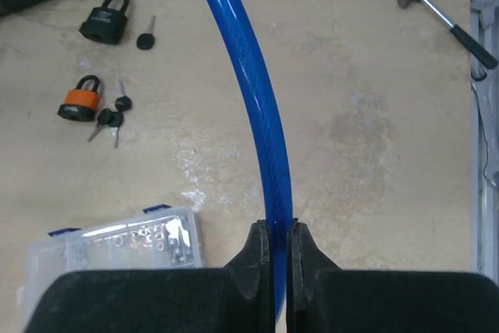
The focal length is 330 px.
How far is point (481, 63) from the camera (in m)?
0.462
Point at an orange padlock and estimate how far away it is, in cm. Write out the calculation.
Position in the image: (78, 110)
Opposite edges: (68, 93), (97, 103)
Apparent span = √((97 − 68)² + (103 − 93)²) = 31 px
Real span ≈ 4.3 cm
Depth = focal length × real span / apparent span = 330 × 4.3 / 31 = 45.8 cm
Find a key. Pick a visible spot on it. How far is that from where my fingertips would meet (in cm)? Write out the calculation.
Where the fingertips would meet: at (281, 235), depth ≈ 14.6 cm
Key: at (104, 116), depth ≈ 46.9 cm
Forward = object depth − fingertip depth = 46.9 − 14.6 = 32.3 cm
Right of the fingertips ≈ -25.7 cm
Down from the fingertips ≈ -9.0 cm
Distance = √(forward² + right² + down²) = √(32.3² + (-25.7)² + (-9.0)²) = 42.2 cm
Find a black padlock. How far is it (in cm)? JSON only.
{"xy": [102, 27], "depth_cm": 49.2}
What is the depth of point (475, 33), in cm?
48.8
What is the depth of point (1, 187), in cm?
45.8
